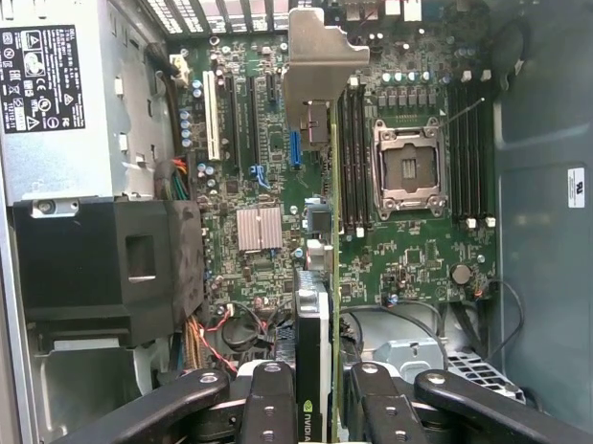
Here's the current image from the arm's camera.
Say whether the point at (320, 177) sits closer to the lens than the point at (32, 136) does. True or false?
False
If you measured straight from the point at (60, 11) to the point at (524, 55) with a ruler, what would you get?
Approximately 0.367 m
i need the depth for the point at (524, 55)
Approximately 0.337 m
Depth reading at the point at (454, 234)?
Approximately 0.397 m
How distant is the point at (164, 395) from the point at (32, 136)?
Approximately 0.221 m
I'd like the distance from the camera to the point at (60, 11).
Approximately 0.233 m
